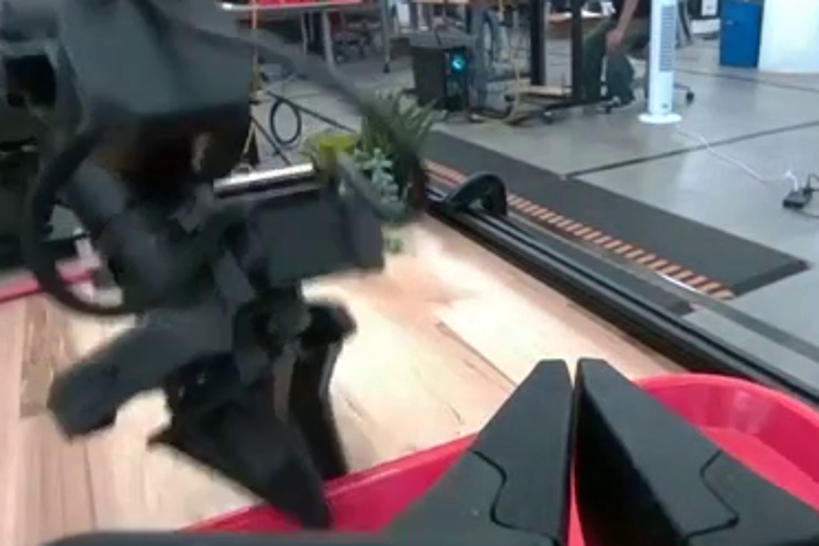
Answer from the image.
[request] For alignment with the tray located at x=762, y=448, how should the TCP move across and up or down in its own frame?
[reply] 4.8 inches right, 6.2 inches down
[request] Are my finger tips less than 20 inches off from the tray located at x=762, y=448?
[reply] yes
